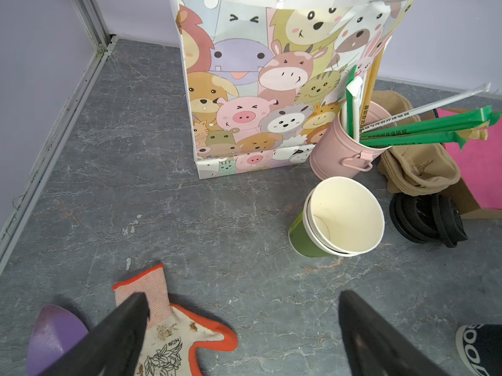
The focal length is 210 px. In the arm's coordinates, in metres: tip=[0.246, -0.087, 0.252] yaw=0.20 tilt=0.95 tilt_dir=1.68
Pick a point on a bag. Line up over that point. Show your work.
Bag: at (269, 60)
Spot straight below the gripper: (216, 302)
Offset right in the image ≈ 0.030 m
Offset up in the image ≈ 0.177 m
Image right, in the arm's axes = (cos(yaw), sin(yaw)) = (cos(0.20), sin(0.20)) = (0.980, 0.199)
Image up, in the arm's axes = (-sin(yaw), cos(yaw)) = (-0.199, 0.980)
Move = offset right × image right + offset up × image up = 0.030 × (0.980, 0.199) + 0.177 × (-0.199, 0.980) = (-0.006, 0.179) m
Goal = tip + move = (0.246, -0.087) + (-0.006, 0.179) = (0.240, 0.092) m
Length of the move = √((-0.006)² + 0.179²) = 0.179 m
Lined up before the move (within 0.02 m)? 0.179 ≥ 0.02, so no
